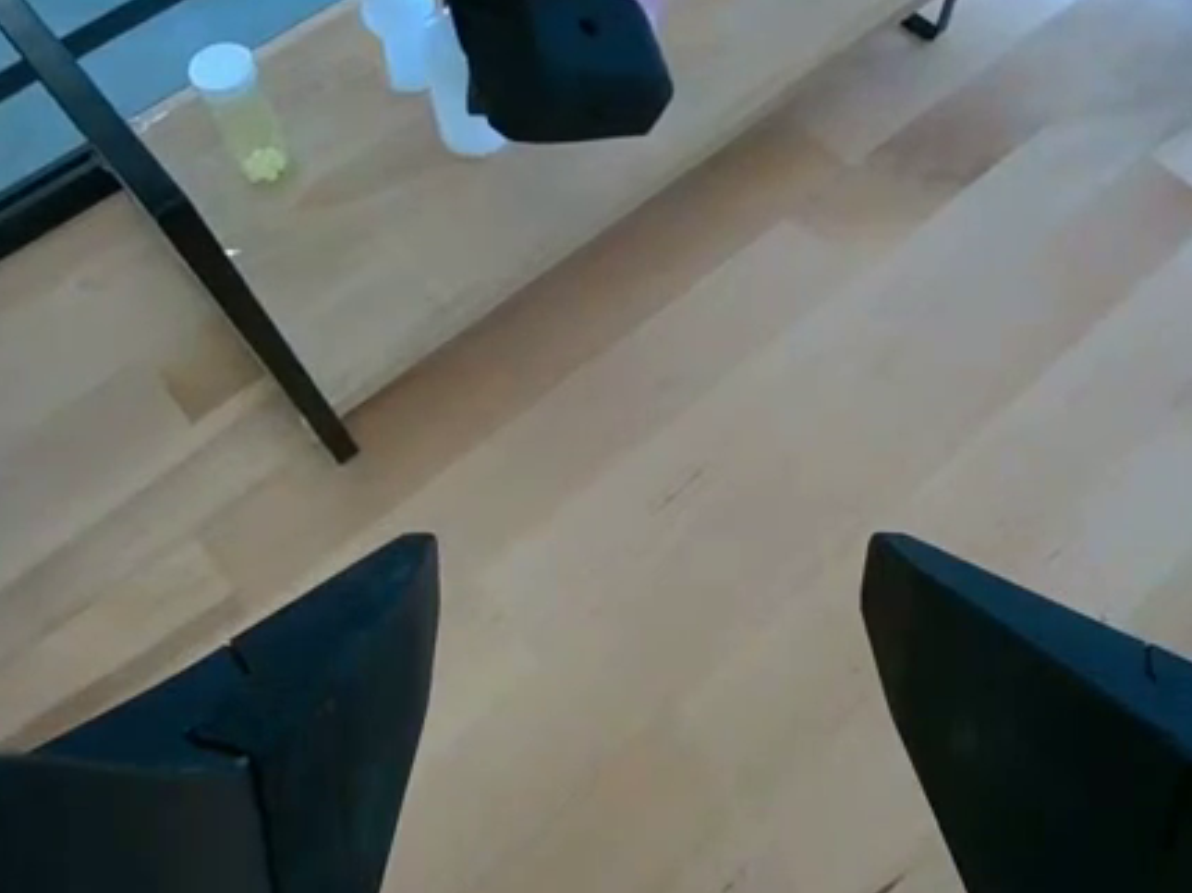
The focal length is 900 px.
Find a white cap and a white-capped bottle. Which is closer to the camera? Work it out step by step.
White cap: at (220, 67), depth ~ 36.8 cm
White-capped bottle: at (467, 137), depth ~ 40.8 cm
Comparison: 36.8 < 40.8
Closer to the camera: white cap
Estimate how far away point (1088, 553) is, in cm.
37.9
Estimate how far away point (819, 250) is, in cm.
44.6
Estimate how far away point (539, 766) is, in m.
0.350
